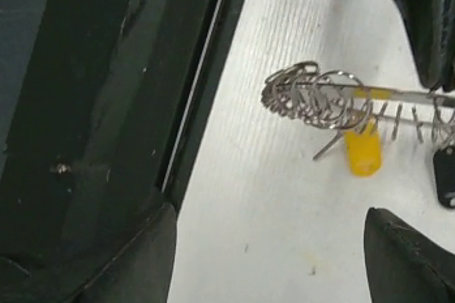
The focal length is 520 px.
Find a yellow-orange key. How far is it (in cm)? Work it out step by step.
Location: (361, 144)
Opposite edges: (347, 152), (380, 147)
Size in pixels = √((380 − 347)² + (152 − 147)²) = 33 px
True size ≈ 2.2 cm
Distance = focal length × true size ÷ size in pixels = 520 × 2.2 ÷ 33 = 34.7 cm
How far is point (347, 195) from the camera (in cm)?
35.9
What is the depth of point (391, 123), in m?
0.356
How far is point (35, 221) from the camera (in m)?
0.401
